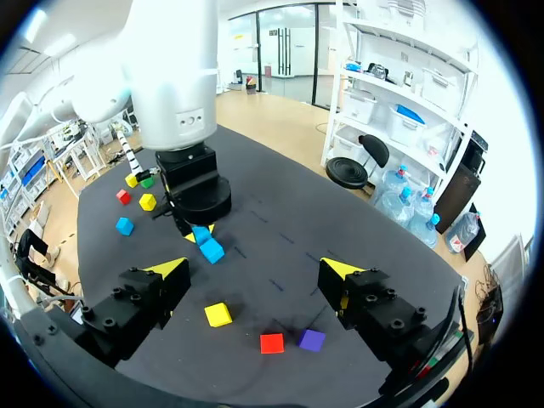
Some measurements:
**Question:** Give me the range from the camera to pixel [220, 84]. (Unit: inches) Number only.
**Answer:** 145.0

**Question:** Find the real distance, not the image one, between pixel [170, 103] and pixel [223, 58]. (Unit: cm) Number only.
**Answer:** 471.2

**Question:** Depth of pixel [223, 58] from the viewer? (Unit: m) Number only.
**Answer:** 3.352

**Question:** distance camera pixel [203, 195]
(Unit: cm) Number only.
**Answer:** 20.1

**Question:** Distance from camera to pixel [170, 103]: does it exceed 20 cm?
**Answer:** No.

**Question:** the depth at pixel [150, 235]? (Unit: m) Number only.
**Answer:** 0.344

